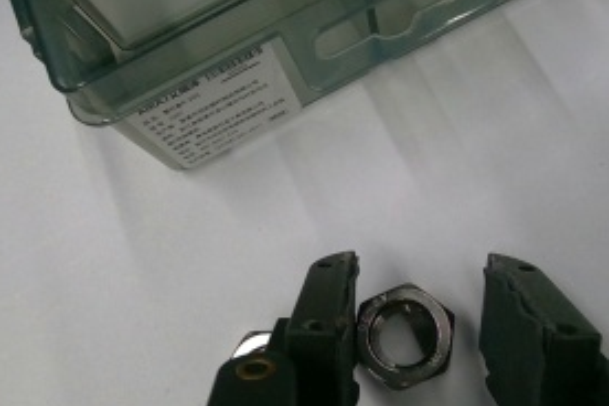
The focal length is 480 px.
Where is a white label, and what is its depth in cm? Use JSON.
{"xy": [237, 98], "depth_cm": 11.4}
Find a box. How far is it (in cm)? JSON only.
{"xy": [188, 67], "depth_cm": 9.6}
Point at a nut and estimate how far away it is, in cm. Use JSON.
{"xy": [402, 301], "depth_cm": 10.0}
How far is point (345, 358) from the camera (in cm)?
7.5
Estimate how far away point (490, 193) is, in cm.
12.1
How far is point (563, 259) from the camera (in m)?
0.114
